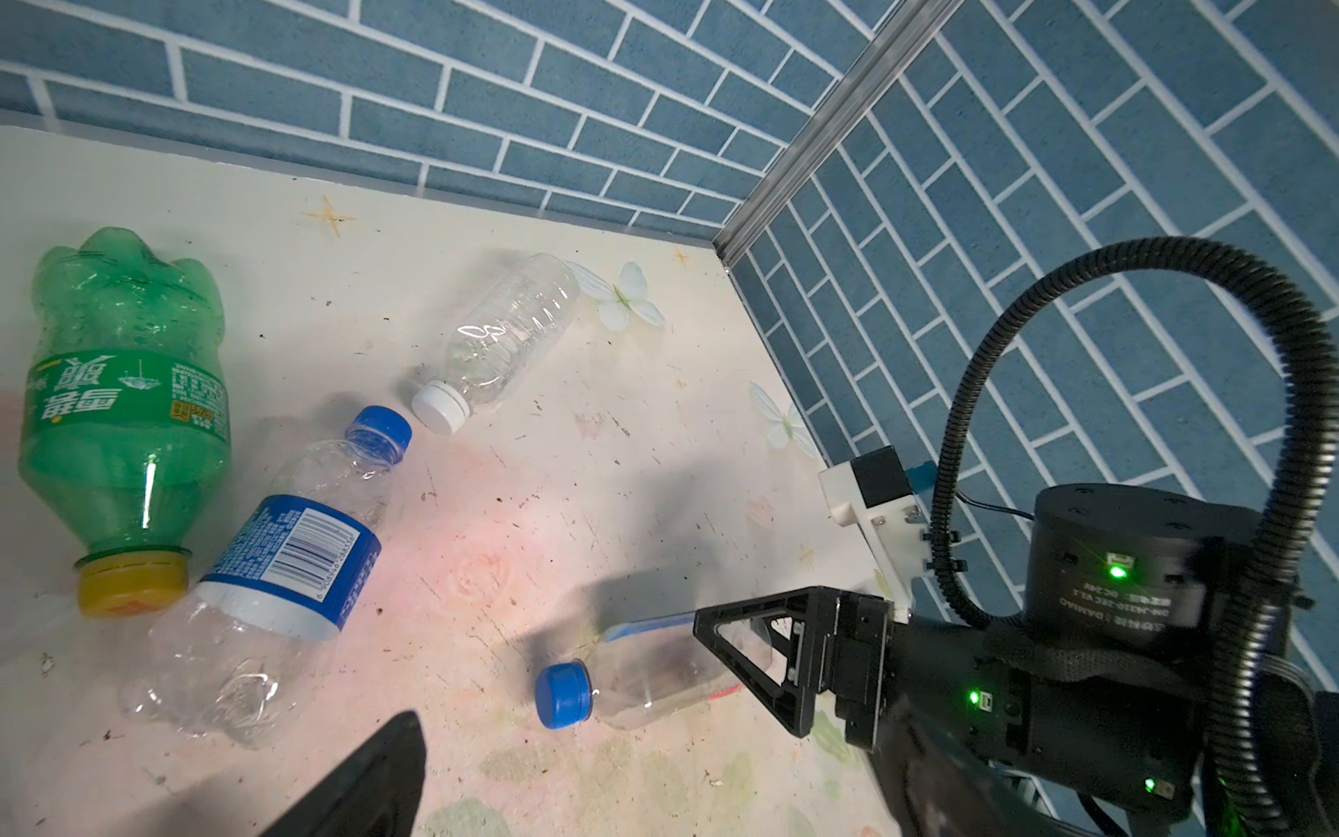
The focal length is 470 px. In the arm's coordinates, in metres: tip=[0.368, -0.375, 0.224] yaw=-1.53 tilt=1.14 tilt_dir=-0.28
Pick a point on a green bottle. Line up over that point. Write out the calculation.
Green bottle: at (123, 451)
Where the gripper would land: (417, 766)
Gap right in the image: about -0.146 m
Gap up in the image: about 0.099 m
Image right, in the arm's axes = (cos(yaw), sin(yaw)) = (cos(-1.53), sin(-1.53)) = (0.041, -0.999)
Image up, in the arm's axes = (-sin(yaw), cos(yaw)) = (0.999, 0.041)
Move = gap right * image right + gap up * image up = -0.146 * (0.041, -0.999) + 0.099 * (0.999, 0.041) = (0.093, 0.150) m
Goal = tip + move = (0.368, -0.375) + (0.093, 0.150) = (0.461, -0.225) m
Length of the move = sqrt(0.093^2 + 0.150^2) = 0.176 m
Lined up before the move (within 0.02 m)? 0.176 >= 0.02, so no
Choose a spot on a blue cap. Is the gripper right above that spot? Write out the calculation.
Blue cap: at (565, 681)
Where the gripper would land: (417, 766)
Gap right in the image: about 0.065 m
Gap up in the image: about 0.038 m
Image right, in the arm's axes = (cos(yaw), sin(yaw)) = (cos(-1.53), sin(-1.53)) = (0.041, -0.999)
Image up, in the arm's axes = (-sin(yaw), cos(yaw)) = (0.999, 0.041)
Move = gap right * image right + gap up * image up = 0.065 * (0.041, -0.999) + 0.038 * (0.999, 0.041) = (0.041, -0.063) m
Goal = tip + move = (0.368, -0.375) + (0.041, -0.063) = (0.409, -0.438) m
Length of the move = sqrt(0.041^2 + (-0.063)^2) = 0.075 m
Lined up (within 0.02 m)? 0.075 >= 0.02, so no
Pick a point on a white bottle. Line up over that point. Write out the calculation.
White bottle: at (234, 646)
Where the gripper would land: (417, 766)
Gap right in the image: about -0.089 m
Gap up in the image: about 0.040 m
Image right, in the arm's axes = (cos(yaw), sin(yaw)) = (cos(-1.53), sin(-1.53)) = (0.041, -0.999)
Image up, in the arm's axes = (-sin(yaw), cos(yaw)) = (0.999, 0.041)
Move = gap right * image right + gap up * image up = -0.089 * (0.041, -0.999) + 0.040 * (0.999, 0.041) = (0.036, 0.091) m
Goal = tip + move = (0.368, -0.375) + (0.036, 0.091) = (0.404, -0.284) m
Length of the move = sqrt(0.036^2 + 0.091^2) = 0.098 m
Lined up before the move (within 0.02 m)? 0.098 >= 0.02, so no
